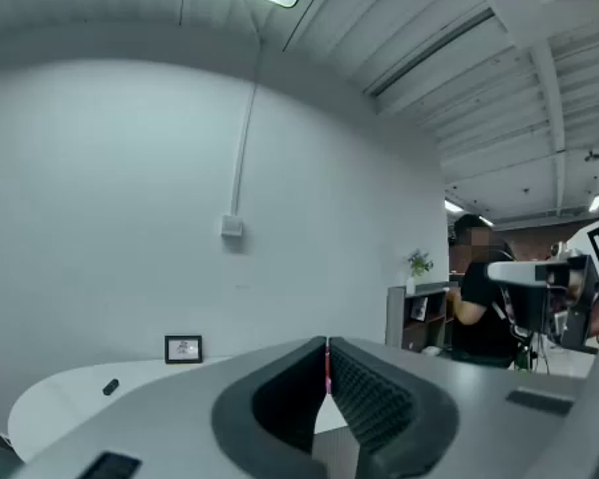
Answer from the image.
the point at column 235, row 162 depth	0.929 m.
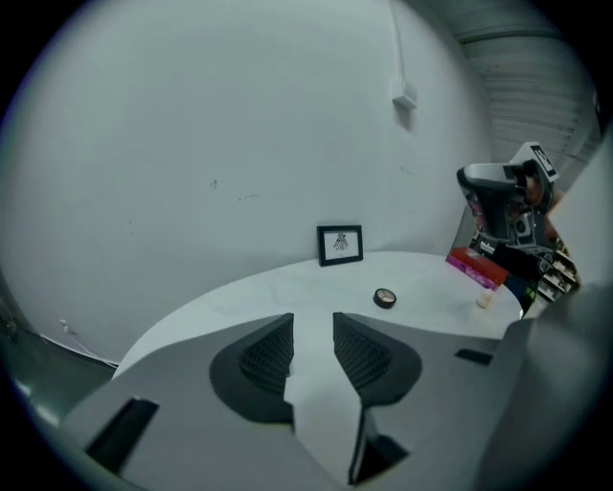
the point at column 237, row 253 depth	0.355 m.
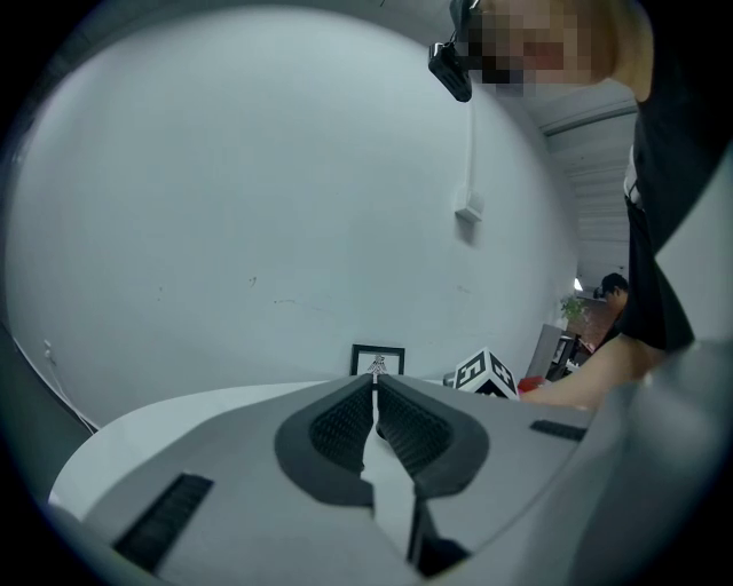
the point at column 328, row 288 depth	0.392 m.
